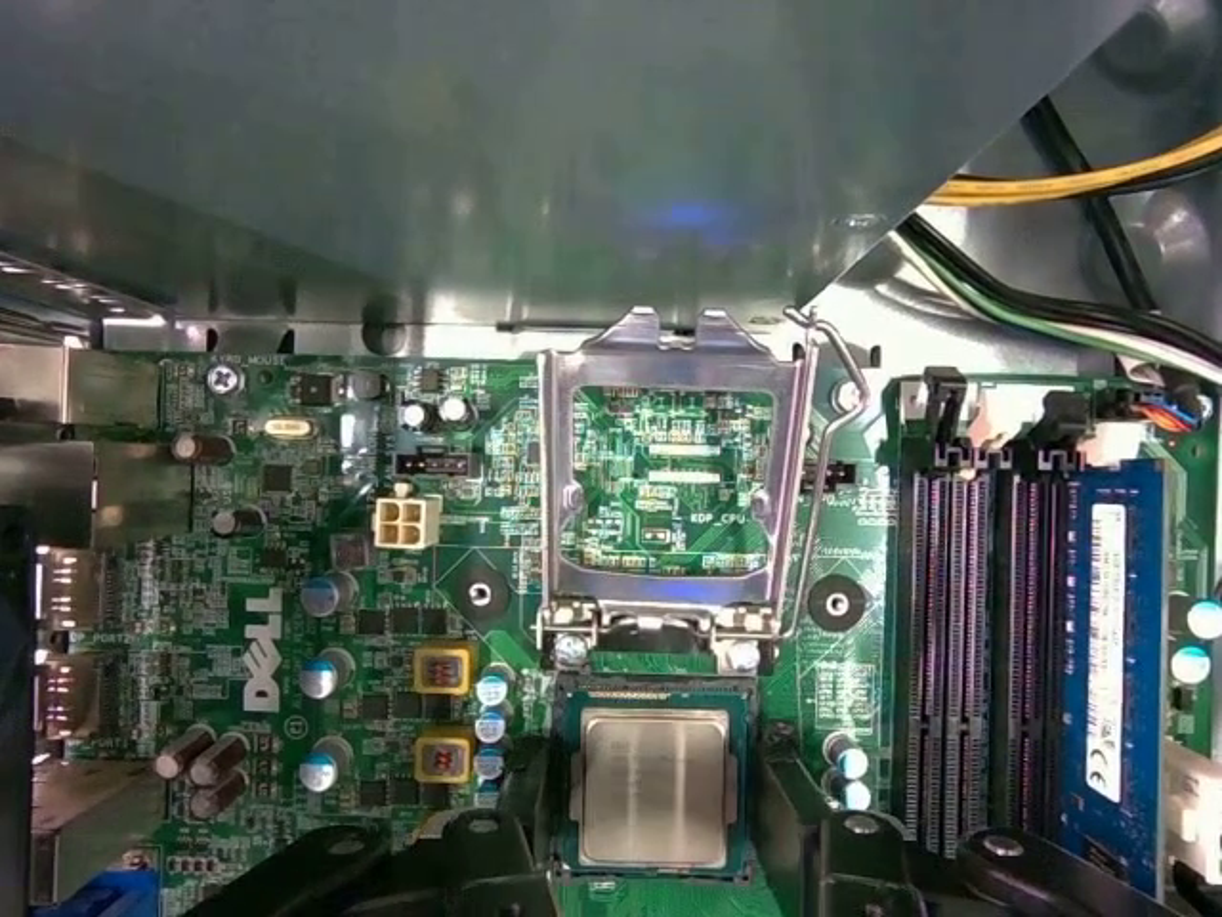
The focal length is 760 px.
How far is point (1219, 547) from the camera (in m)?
0.16
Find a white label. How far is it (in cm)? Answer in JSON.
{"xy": [1104, 679], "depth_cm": 13.8}
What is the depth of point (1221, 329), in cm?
16.9
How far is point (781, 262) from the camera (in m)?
0.11
